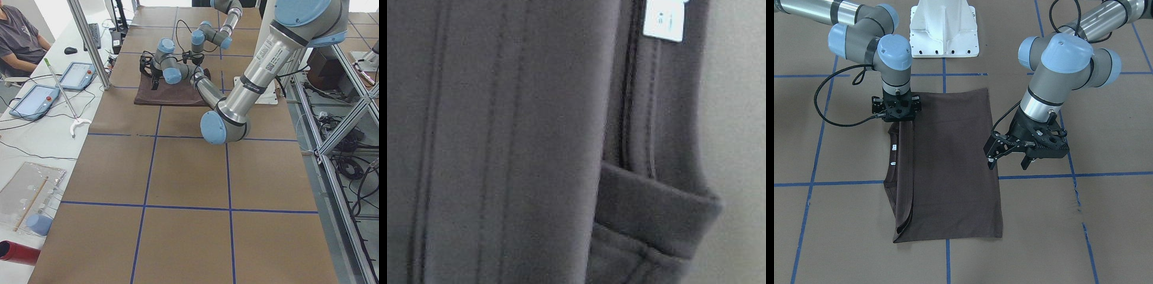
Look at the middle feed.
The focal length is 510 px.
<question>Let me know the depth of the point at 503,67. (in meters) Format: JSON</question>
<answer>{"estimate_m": 0.135}</answer>
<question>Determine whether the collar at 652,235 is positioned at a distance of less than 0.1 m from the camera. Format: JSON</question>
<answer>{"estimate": false}</answer>
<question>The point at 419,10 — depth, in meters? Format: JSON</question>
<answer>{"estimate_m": 0.130}</answer>
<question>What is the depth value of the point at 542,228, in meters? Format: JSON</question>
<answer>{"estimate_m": 0.141}</answer>
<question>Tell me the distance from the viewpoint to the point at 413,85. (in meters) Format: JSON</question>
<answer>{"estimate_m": 0.131}</answer>
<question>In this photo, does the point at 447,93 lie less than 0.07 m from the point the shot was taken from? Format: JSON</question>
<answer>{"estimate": false}</answer>
